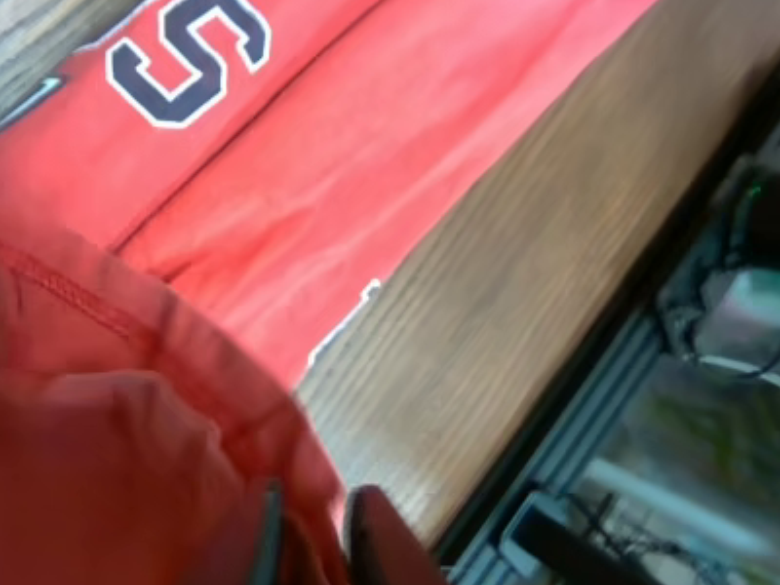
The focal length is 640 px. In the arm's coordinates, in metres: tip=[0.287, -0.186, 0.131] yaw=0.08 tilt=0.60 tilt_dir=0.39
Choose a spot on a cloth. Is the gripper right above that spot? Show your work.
Cloth: pixel (435, 30)
Where the gripper would land: (105, 308)
Error right in the picture: about 0.138 m
Error up in the picture: about 0.085 m
Picture right, in the arm's axes = (cos(yaw), sin(yaw)) = (cos(0.08), sin(0.08)) = (0.997, 0.080)
Picture up, in the arm's axes = (-sin(yaw), cos(yaw)) = (-0.080, 0.997)
Move = error right * picture right + error up * picture up = 0.138 * (0.997, 0.080) + 0.085 * (-0.080, 0.997) = (0.131, 0.096) m
Target = tip + move = (0.287, -0.186) + (0.131, 0.096) = (0.418, -0.090) m
Length of the move = sqrt(0.131^2 + 0.096^2) = 0.162 m
Lined up (within 0.02 m)? 0.162 >= 0.02, so no
